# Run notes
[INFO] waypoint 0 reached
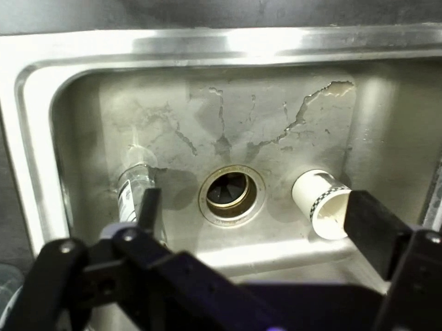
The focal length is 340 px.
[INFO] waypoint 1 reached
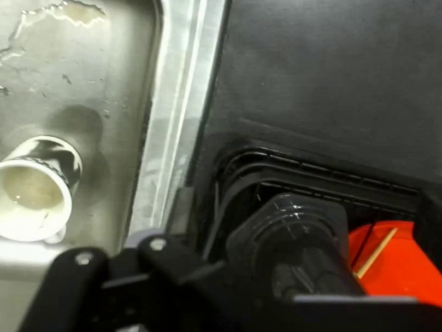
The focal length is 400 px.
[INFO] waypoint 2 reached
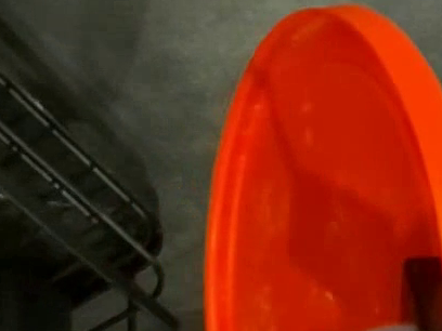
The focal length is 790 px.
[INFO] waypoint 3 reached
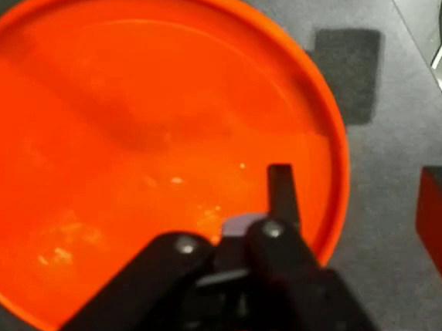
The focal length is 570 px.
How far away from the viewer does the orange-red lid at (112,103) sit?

21 centimeters

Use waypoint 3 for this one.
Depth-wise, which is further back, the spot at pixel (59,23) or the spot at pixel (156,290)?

The spot at pixel (59,23)

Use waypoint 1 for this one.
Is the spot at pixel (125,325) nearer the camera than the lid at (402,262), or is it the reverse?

The spot at pixel (125,325)

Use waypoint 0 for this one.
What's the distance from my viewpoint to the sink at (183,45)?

32 centimeters

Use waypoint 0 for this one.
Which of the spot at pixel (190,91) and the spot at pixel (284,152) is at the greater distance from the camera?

The spot at pixel (284,152)

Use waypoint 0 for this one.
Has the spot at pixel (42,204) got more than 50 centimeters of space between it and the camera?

No

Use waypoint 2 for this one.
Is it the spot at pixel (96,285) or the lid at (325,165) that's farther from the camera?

The spot at pixel (96,285)

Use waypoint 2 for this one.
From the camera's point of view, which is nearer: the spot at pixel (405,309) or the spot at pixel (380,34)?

The spot at pixel (405,309)

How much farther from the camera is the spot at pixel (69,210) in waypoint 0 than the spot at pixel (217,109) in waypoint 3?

15 centimeters

